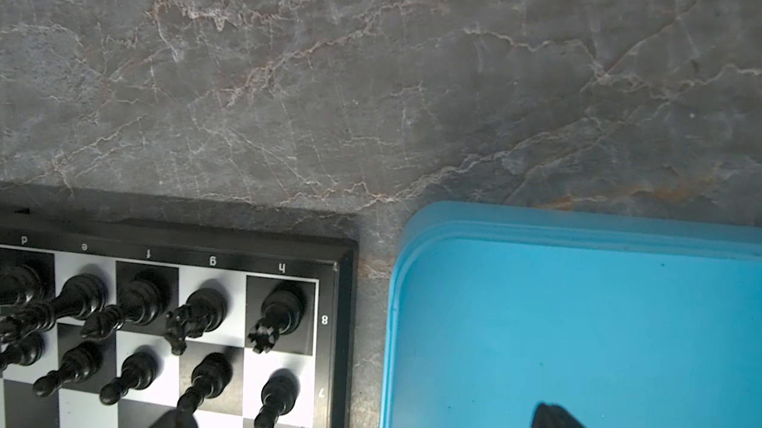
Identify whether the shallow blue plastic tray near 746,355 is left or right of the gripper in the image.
Right, no doubt.
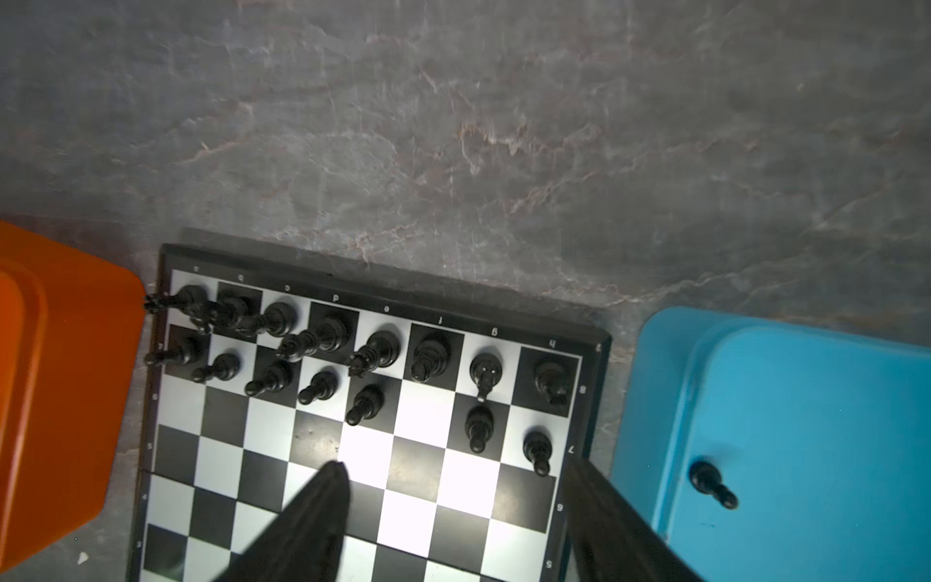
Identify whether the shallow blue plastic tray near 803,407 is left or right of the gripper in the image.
Right, no doubt.
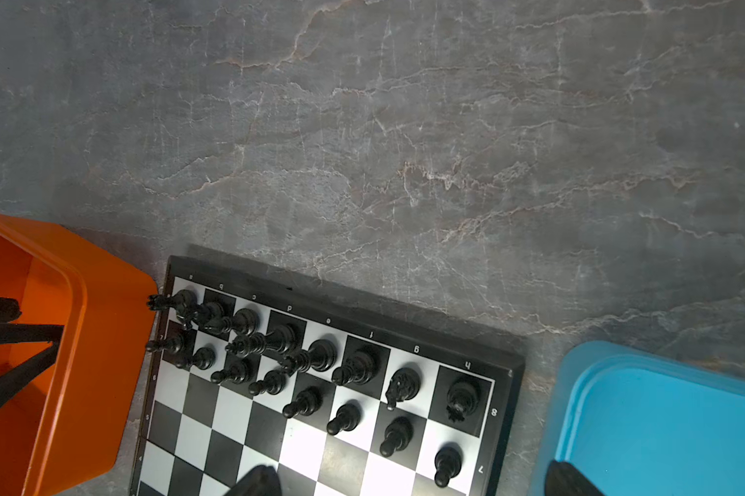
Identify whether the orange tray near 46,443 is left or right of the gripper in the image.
Left, no doubt.
